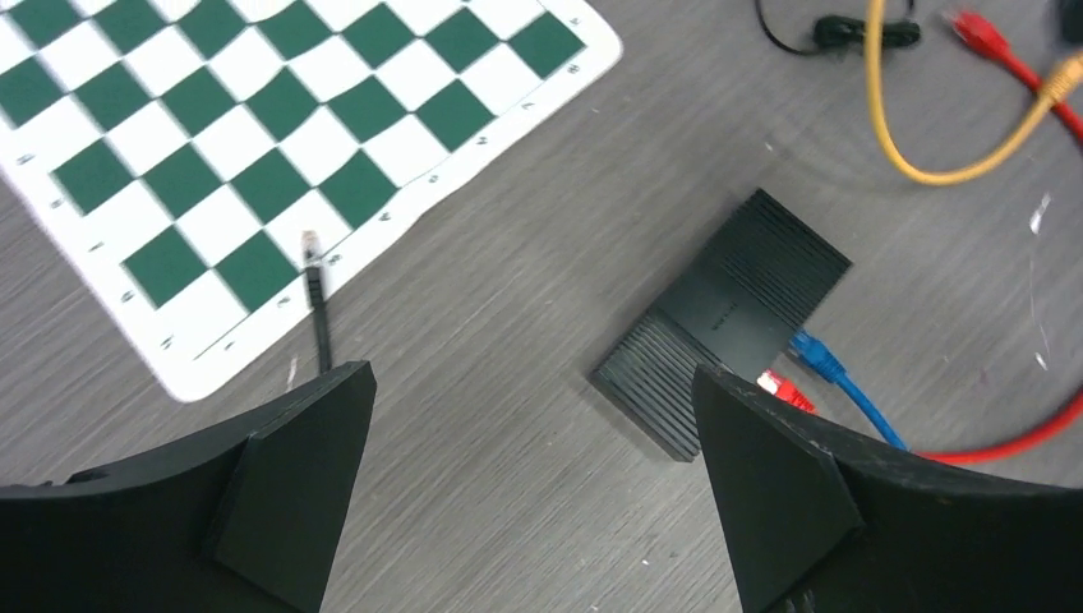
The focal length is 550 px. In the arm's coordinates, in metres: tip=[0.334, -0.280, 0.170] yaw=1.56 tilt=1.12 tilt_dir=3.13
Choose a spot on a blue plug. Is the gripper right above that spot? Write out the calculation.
Blue plug: pixel (812, 354)
Where the gripper would land: (534, 410)
Error right in the image ≈ 0.147 m
Error up in the image ≈ 0.028 m
Image right, in the arm's axes = (cos(yaw), sin(yaw)) = (cos(1.56), sin(1.56)) = (0.011, 1.000)
Image up, in the arm's axes = (-sin(yaw), cos(yaw)) = (-1.000, 0.011)
Move = error right · image right + error up · image up = 0.147 · (0.011, 1.000) + 0.028 · (-1.000, 0.011) = (-0.026, 0.147) m
New position = tip + move = (0.334, -0.280) + (-0.026, 0.147) = (0.308, -0.133) m
Length of the move = √((-0.026)² + 0.147²) = 0.149 m
Lined up (within 0.02 m)? 0.149 ≥ 0.02, so no
